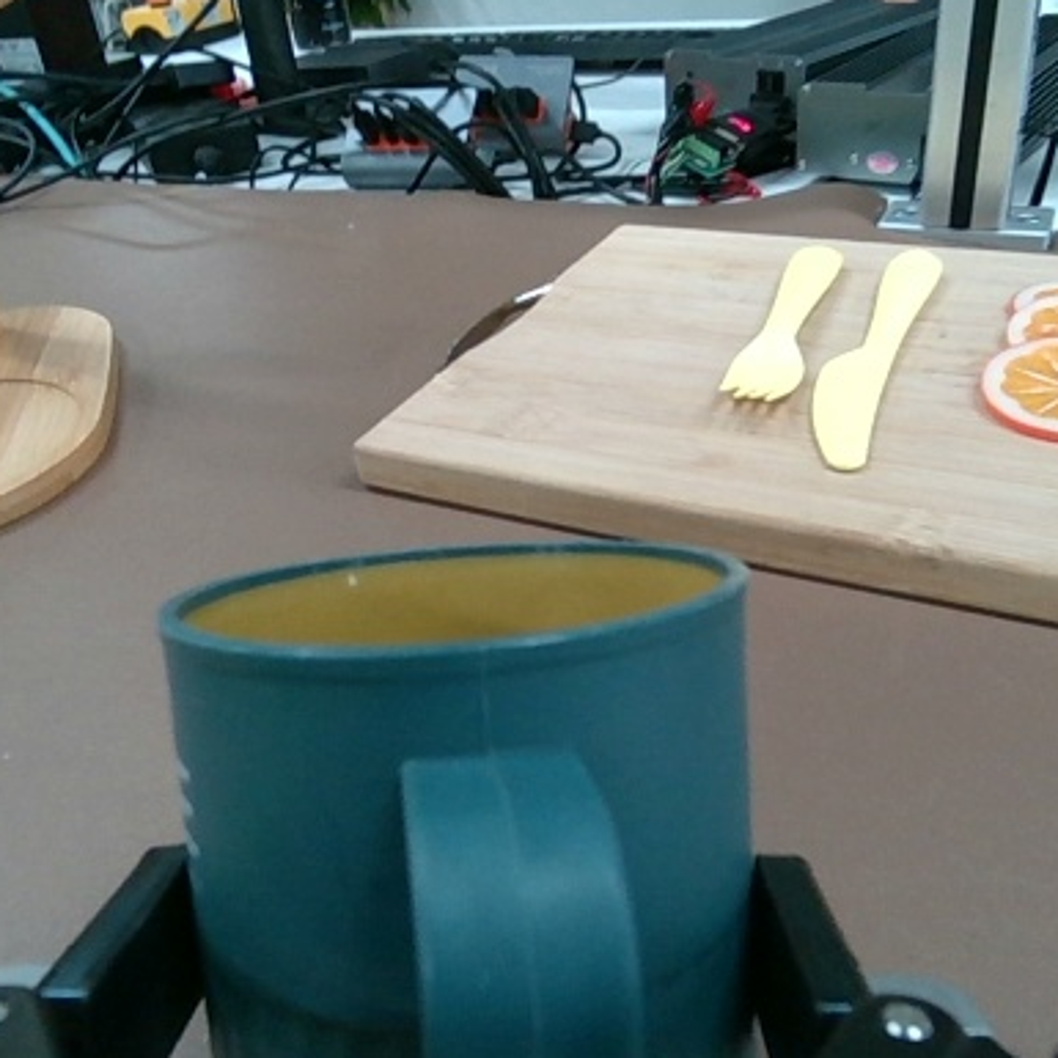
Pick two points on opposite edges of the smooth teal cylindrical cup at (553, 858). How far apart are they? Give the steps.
Physical size ≈ 6.9 cm
Endpoints: (190, 866), (750, 855)
Apparent size = √((750 - 190)² + (866 - 855)²) = 560 px
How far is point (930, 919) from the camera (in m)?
0.21
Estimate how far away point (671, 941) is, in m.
0.12
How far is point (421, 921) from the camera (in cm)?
9.7
